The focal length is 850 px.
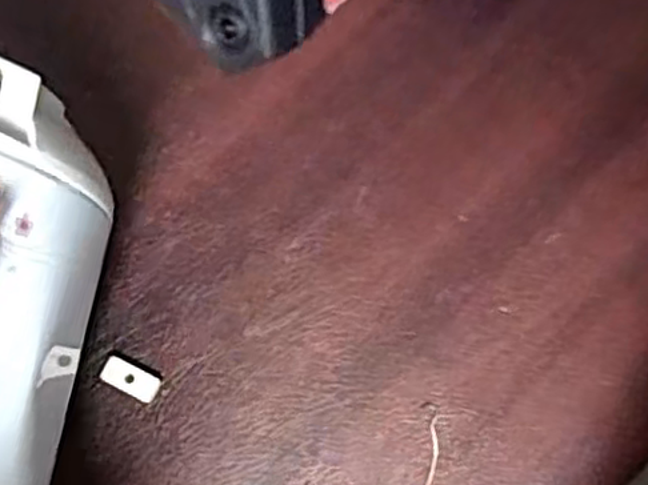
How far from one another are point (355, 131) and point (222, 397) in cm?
14.1

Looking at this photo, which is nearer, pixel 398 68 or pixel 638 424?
pixel 638 424

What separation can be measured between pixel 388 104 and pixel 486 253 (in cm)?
8.7

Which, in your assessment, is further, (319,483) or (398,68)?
(398,68)

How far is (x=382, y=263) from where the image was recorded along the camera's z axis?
0.395 metres

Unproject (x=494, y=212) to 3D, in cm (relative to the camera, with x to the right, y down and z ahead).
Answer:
(8.0, -1.4, 39.8)

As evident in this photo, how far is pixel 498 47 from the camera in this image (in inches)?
16.41

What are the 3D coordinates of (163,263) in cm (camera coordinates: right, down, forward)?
(-7.5, 1.0, 39.7)

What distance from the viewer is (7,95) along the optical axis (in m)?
0.256

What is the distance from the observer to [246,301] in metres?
0.392

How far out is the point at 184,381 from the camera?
386 millimetres

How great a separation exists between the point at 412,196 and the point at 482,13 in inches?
3.93

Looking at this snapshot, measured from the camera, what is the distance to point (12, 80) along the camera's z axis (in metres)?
0.257

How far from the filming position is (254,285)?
1.292 feet

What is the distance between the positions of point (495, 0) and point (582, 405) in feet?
0.655

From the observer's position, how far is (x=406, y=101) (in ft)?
1.351

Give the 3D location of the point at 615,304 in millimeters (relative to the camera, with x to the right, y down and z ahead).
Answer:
(134, 28, 386)

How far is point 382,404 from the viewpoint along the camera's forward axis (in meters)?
0.382

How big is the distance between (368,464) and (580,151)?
180 mm
